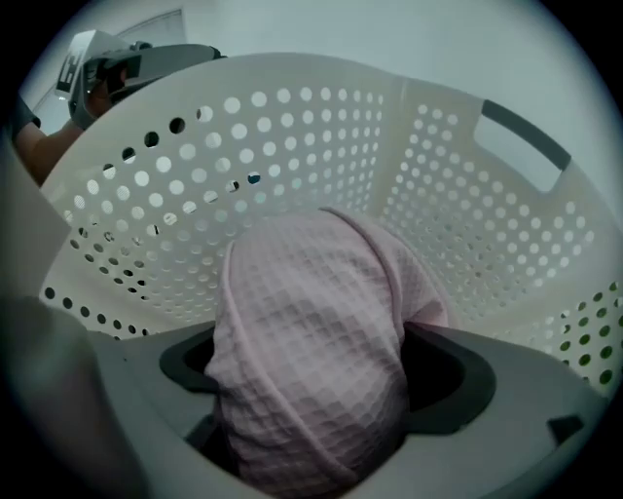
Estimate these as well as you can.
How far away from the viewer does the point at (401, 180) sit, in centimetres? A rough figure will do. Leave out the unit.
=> 34
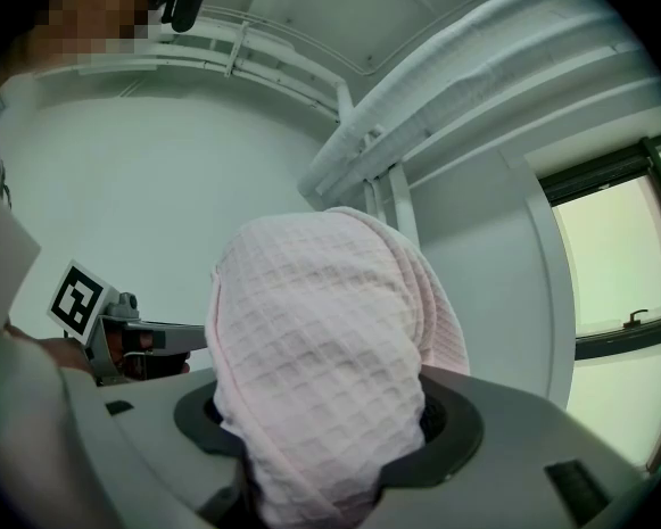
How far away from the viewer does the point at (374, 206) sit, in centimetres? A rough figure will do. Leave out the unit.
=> 98
